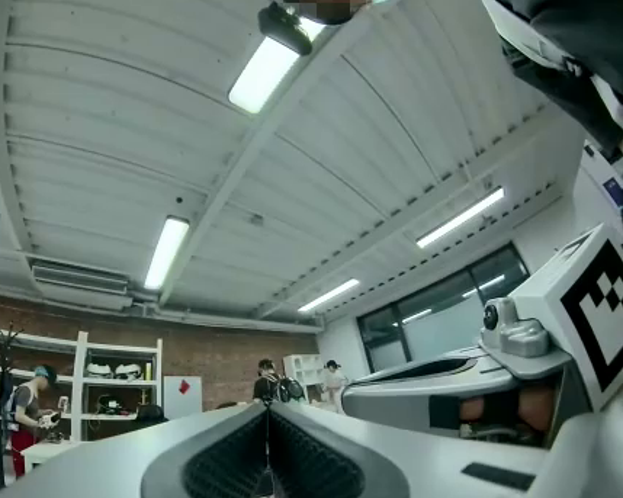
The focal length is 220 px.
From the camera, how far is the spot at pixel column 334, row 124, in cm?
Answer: 175.7 cm
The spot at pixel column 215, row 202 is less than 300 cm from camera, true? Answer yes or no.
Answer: yes
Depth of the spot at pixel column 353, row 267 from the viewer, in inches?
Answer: 149.6 in
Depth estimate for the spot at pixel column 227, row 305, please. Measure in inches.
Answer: 153.3 in
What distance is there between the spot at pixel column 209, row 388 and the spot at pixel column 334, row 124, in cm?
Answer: 400.9 cm
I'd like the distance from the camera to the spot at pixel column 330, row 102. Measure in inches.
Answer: 63.1 in
